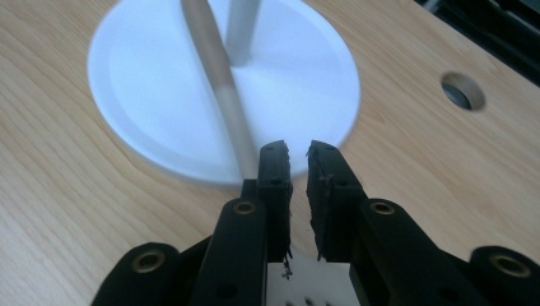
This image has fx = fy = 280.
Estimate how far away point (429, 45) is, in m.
0.295
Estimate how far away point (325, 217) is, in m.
0.080
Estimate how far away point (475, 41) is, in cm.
137.6
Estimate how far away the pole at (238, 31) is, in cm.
19.4
